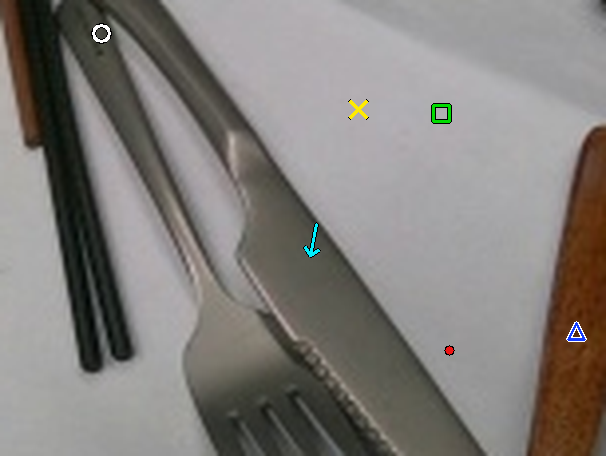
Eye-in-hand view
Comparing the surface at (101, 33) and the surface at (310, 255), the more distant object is the surface at (101, 33).
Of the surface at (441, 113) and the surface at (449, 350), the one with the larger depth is the surface at (441, 113).
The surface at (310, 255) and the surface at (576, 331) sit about 5.4 cm from each other.
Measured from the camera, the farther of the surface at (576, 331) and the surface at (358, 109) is the surface at (358, 109).
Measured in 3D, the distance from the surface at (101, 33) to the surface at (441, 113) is 10.1 cm.
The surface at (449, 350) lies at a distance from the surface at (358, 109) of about 7.2 cm.
